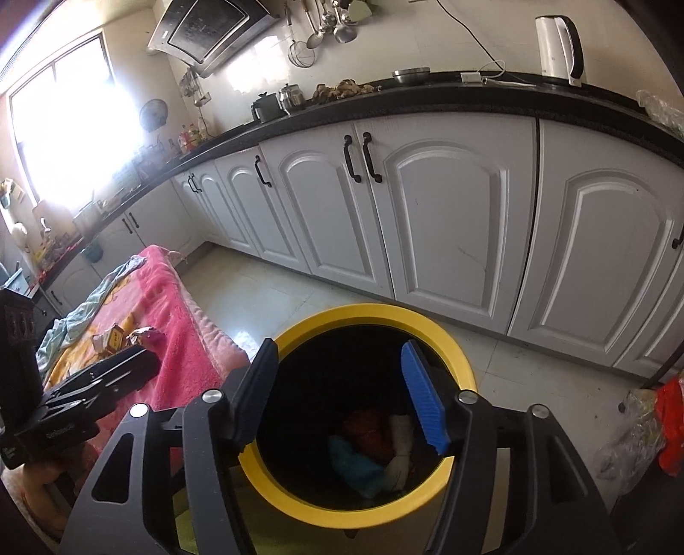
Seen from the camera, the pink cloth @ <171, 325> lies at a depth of 350 millimetres.
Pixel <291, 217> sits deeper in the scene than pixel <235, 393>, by 850 millimetres.
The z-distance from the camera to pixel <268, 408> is 301 millimetres.
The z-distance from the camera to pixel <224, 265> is 1649 millimetres.
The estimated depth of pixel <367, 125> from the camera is 502 millimetres.
